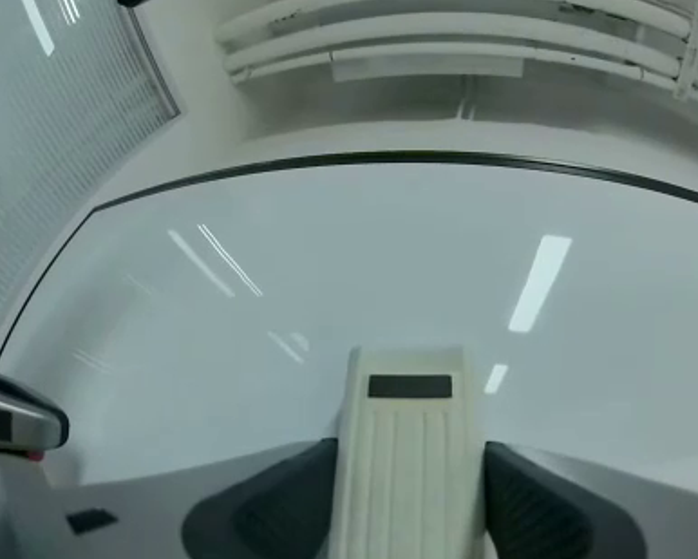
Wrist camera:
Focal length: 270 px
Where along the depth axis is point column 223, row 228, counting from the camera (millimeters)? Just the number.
291

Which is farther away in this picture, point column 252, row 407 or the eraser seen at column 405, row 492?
point column 252, row 407

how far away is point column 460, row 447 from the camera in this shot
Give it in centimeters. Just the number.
7.7

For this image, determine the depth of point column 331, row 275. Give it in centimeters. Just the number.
20.4

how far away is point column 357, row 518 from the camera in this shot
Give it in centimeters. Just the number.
7.3

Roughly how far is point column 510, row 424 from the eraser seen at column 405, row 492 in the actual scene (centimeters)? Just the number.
7.2

